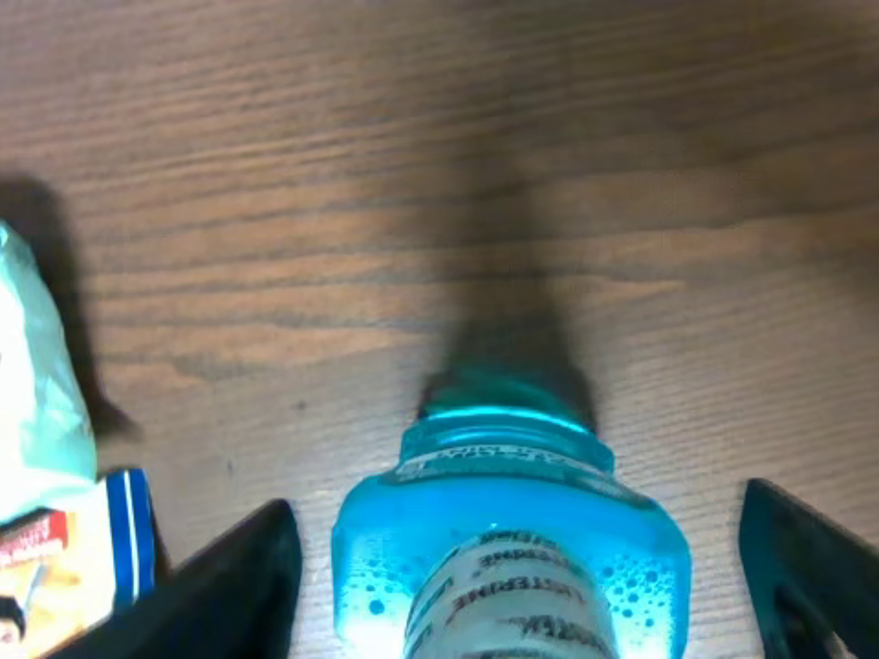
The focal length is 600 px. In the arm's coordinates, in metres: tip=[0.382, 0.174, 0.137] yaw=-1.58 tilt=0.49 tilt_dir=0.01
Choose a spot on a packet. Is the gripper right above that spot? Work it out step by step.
Packet: at (10, 458)
Going straight down, the gripper lands at: (502, 545)
Offset right in the picture: about -0.172 m
Offset up in the picture: about -0.005 m, ignoring height (the point only appears above the landing spot because of the viewpoint)
Picture right, in the arm's axes = (cos(yaw), sin(yaw)) = (cos(-1.58), sin(-1.58)) = (-0.009, -1.000)
Picture up, in the arm's axes = (-sin(yaw), cos(yaw)) = (1.000, -0.009)
Move = offset right * picture right + offset up * picture up = -0.172 * (-0.009, -1.000) + (-0.005) * (1.000, -0.009) = (-0.003, 0.172) m
Goal = tip + move = (0.382, 0.174) + (-0.003, 0.172) = (0.379, 0.346) m
Distance to move = sqrt((-0.003)^2 + 0.172^2) = 0.172 m
Lined up (within 0.02 m)? 0.172 >= 0.02, so no
